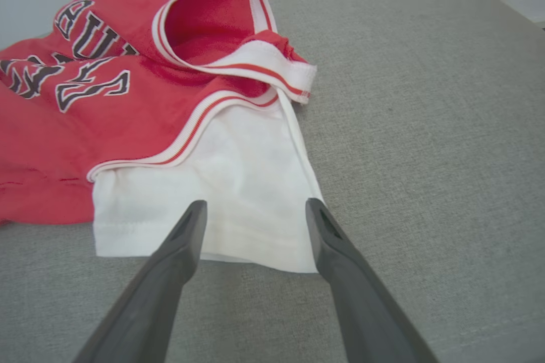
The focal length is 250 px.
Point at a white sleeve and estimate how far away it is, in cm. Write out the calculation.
Position in the image: (225, 177)
Edge pixels: (108, 169), (318, 184)
Size in the image = sqrt((318 - 108)^2 + (184 - 169)^2) = 211 px
Physical size ≈ 11.6 cm
Distance from the camera = focal length * physical size / size in the image = 250 * 11.6 / 211 = 13.7 cm
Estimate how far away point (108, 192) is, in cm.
12.1
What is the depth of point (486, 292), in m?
0.132
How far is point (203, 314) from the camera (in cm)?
14.2
